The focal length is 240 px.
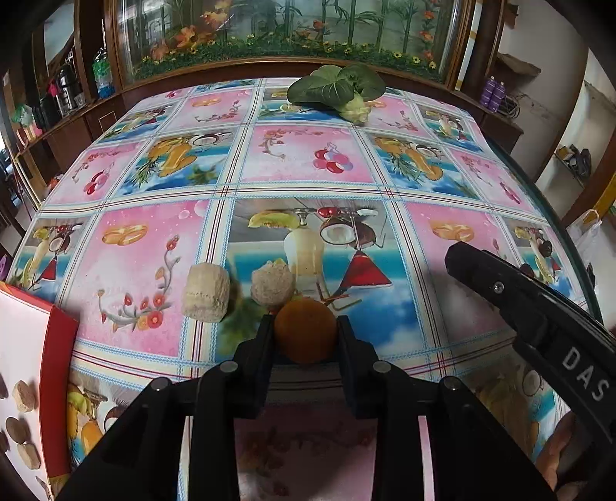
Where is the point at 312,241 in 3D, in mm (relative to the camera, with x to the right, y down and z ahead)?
(5, -13, 162)

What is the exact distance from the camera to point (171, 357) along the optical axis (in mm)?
110

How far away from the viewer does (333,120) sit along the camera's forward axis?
0.291 metres

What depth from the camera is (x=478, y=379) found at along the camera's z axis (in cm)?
11.0

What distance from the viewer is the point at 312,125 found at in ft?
0.892

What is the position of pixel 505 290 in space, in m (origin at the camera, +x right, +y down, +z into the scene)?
(0.081, 0.012, 0.071)

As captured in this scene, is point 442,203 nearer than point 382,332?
No

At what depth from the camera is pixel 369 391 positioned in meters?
0.069

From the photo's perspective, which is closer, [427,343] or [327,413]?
[327,413]

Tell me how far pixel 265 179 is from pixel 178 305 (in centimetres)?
12.8

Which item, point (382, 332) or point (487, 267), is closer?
point (487, 267)

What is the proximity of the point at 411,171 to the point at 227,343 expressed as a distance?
0.238 metres

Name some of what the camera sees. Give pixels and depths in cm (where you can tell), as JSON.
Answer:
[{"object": "table", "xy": [293, 173], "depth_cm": 20.6}, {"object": "red-edged box", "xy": [57, 385]}, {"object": "leafy green vegetable", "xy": [338, 94], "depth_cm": 26.1}]

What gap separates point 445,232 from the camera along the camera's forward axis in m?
0.179

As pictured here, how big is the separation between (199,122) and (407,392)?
1.211 ft

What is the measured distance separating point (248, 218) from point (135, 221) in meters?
0.104

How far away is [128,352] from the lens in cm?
10.7

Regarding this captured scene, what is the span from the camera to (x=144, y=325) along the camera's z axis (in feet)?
0.388
